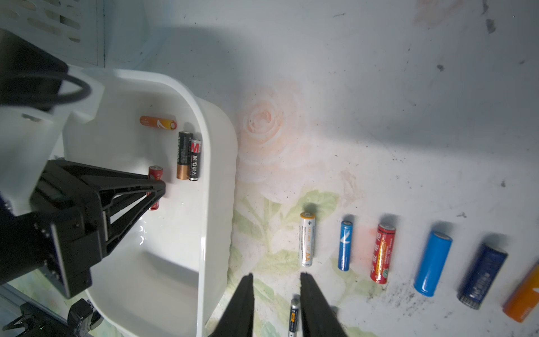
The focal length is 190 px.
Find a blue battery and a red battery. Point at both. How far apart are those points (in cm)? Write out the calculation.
Blue battery: at (436, 250), depth ≈ 14.8 cm
Red battery: at (386, 229), depth ≈ 15.7 cm
Offset in the image plane ≈ 3.7 cm
Depth offset = 15.7 - 14.8 = 0.9 cm
Total distance = √(offset in the image plane² + depth offset²) = √(3.7² + 0.9²) = 3.8 cm
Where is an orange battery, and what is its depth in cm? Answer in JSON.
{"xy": [154, 122], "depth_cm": 21.2}
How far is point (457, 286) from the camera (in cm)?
15.7
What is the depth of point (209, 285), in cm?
16.7
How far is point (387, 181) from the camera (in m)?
0.16
